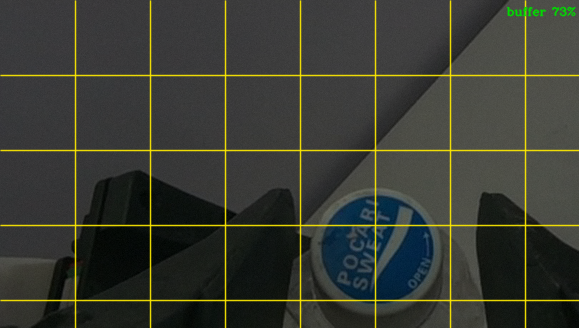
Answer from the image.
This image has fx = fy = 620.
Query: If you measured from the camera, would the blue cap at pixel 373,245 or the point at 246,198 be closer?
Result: the blue cap at pixel 373,245
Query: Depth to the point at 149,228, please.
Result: 0.23 metres
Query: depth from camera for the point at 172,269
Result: 0.10 metres
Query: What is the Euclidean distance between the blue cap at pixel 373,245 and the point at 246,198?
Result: 0.59 metres
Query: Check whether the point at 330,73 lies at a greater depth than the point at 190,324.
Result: yes
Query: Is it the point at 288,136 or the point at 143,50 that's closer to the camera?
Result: the point at 143,50
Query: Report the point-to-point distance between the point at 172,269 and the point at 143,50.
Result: 0.50 metres
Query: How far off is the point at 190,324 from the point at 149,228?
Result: 0.15 metres
